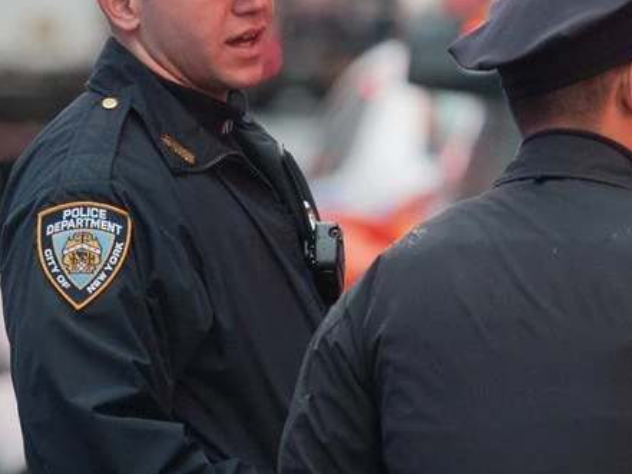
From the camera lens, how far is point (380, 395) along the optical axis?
5.89m

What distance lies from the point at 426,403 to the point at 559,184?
1.06 ft

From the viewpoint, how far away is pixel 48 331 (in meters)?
6.46

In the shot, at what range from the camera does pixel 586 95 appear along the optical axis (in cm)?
584

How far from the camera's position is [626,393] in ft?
18.4

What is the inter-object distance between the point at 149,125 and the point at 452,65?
8.27 meters

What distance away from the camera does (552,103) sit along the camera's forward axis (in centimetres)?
588

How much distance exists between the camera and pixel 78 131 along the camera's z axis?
270 inches

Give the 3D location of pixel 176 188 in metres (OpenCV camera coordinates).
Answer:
(-0.20, -0.07, 6.79)

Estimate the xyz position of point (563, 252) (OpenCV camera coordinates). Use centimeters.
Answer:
(30, 2, 576)

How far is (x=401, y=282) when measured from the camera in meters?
5.87

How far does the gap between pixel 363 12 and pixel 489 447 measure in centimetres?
7298

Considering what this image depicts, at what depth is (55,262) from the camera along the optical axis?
651 cm

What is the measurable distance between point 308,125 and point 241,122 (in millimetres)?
52032

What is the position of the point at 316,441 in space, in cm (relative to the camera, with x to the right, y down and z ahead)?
(0, 25, 594)

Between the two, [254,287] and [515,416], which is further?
[254,287]

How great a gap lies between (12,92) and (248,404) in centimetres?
3996

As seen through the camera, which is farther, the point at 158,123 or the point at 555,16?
the point at 158,123

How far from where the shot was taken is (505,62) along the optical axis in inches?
227

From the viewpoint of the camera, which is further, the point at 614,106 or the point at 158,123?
the point at 158,123
